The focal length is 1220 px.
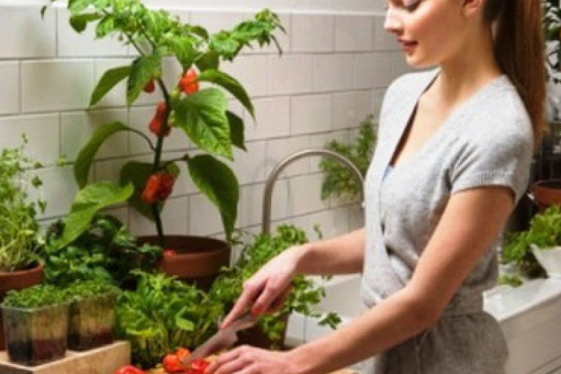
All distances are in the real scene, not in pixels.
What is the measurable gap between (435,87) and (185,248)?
679mm

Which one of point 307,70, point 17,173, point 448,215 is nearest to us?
point 448,215

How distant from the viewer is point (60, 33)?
7.92 ft

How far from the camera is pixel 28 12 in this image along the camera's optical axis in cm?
233

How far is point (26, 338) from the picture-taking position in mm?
2043

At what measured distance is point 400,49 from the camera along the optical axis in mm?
3602

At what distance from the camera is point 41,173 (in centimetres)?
241

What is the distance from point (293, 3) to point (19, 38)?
1.00m

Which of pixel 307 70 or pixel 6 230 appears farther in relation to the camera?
pixel 307 70

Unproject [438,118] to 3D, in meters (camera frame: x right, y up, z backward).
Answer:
(0.27, 0.12, -2.09)

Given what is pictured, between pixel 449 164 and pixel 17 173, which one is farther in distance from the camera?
pixel 17 173

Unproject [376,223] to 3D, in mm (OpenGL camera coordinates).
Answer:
(163, -62, -2087)

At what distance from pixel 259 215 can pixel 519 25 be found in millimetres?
1133

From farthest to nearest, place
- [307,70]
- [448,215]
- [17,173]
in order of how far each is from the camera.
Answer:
[307,70]
[17,173]
[448,215]

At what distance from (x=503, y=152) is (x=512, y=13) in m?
0.27

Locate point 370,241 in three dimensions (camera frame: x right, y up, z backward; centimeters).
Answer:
(15, -9, -211)

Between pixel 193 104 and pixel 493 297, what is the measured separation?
3.26ft

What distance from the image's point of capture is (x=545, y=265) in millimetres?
3200

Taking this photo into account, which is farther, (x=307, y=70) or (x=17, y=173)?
(x=307, y=70)

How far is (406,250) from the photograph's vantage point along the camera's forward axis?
205cm

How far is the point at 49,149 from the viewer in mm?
2419

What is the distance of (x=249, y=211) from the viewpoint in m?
3.00

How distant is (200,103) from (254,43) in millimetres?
616
